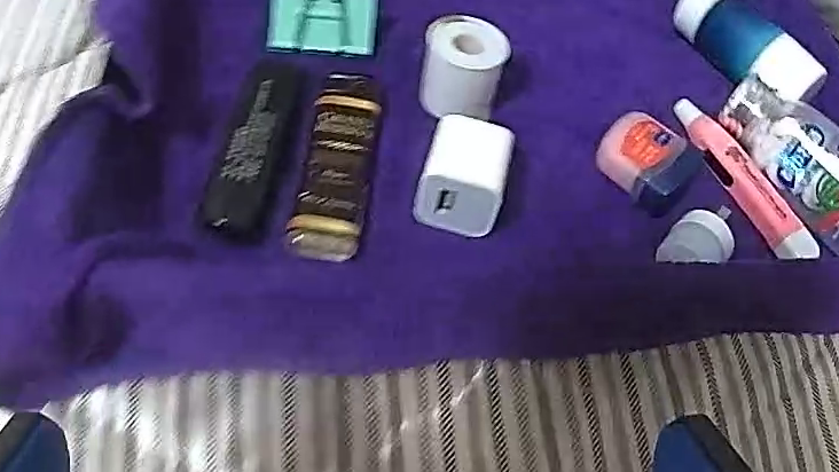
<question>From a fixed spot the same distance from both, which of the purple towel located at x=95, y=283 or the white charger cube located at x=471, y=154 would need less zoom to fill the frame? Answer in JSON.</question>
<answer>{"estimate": "the purple towel"}</answer>
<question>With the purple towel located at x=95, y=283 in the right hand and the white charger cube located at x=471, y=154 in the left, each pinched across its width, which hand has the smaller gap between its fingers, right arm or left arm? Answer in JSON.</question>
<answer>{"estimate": "left arm"}</answer>
